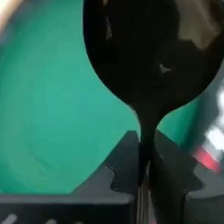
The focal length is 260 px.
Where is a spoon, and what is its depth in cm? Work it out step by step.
Pixel: (154, 27)
Edges: (93, 66), (220, 66)
Size in pixels = 220 - 93 = 127 px
Real size ~ 4.5 cm
Distance = focal length * real size / size in pixels = 260 * 4.5 / 127 = 9.2 cm
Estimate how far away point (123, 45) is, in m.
0.091
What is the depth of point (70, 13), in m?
0.316
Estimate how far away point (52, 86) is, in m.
0.307
